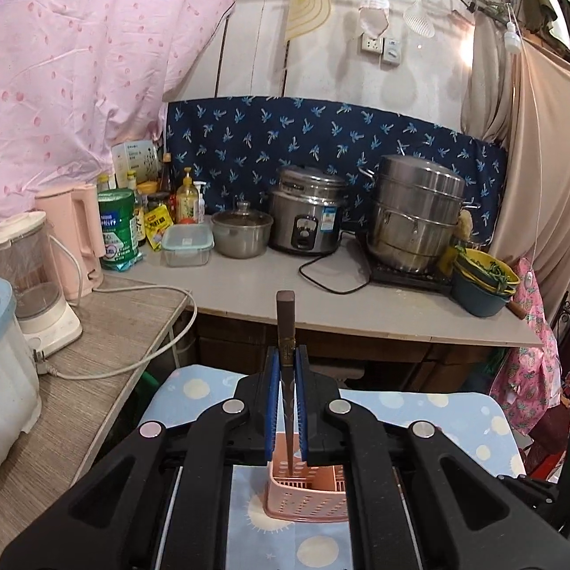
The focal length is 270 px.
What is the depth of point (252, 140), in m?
0.938
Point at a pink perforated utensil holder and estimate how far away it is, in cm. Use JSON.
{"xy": [309, 495], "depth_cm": 19.2}
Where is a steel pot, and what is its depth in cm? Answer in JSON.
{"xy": [240, 232], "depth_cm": 75.9}
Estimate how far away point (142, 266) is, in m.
0.691
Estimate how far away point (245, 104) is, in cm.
86.0
